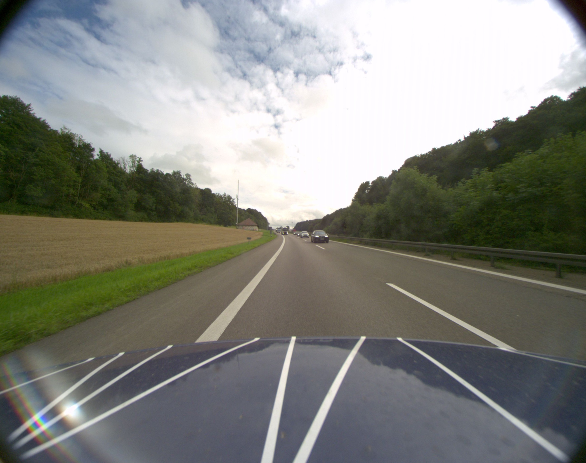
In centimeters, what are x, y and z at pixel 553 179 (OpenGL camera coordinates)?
(1161, 241, -921)

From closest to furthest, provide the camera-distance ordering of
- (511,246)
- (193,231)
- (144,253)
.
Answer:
(511,246) < (144,253) < (193,231)

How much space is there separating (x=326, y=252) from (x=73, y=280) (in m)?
14.0

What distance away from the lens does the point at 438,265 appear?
915 cm

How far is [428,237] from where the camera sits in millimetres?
14556

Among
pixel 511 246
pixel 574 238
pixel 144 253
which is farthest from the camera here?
pixel 144 253

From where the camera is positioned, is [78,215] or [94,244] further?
[78,215]

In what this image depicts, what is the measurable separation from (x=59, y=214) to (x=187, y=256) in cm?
5636

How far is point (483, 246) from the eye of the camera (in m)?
10.6

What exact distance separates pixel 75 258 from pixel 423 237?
81.9 feet

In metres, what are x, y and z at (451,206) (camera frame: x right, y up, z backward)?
(10.58, 1.83, -13.86)

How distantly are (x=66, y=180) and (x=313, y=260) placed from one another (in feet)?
223

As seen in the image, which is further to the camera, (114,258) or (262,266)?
(114,258)

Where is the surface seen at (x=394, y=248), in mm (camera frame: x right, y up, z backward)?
(7696, -1127, -15727)

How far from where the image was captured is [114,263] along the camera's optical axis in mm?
12102

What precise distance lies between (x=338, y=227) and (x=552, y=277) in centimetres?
3118

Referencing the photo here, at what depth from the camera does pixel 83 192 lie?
62086 millimetres

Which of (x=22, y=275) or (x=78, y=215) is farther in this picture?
(x=78, y=215)

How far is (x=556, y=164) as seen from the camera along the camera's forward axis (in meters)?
8.97

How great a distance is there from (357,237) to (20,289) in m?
28.6

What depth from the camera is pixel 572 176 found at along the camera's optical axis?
7.97 m

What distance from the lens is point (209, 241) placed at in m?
34.1

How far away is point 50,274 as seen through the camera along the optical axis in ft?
29.6
